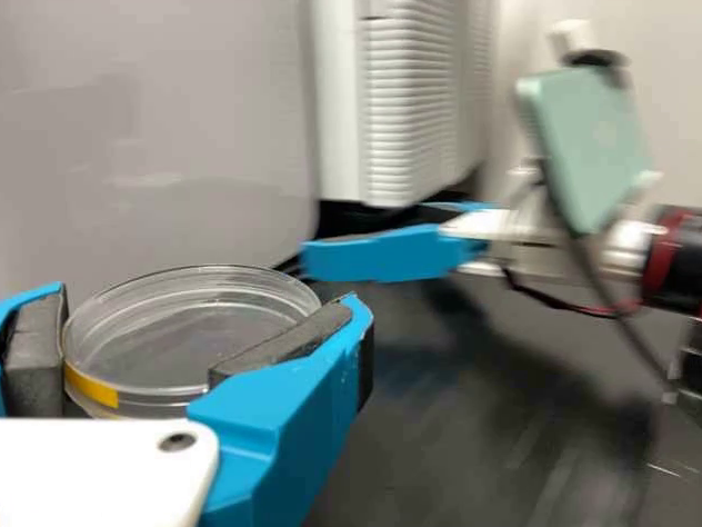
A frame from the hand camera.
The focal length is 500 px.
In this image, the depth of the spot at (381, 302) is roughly 37.0 centimeters.
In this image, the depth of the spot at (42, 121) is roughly 25.1 centimeters.
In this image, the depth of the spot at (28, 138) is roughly 24.7 centimeters.
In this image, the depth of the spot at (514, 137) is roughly 73.6 centimeters.
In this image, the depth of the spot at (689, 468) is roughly 21.7 centimeters.
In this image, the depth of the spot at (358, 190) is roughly 48.5 centimeters.
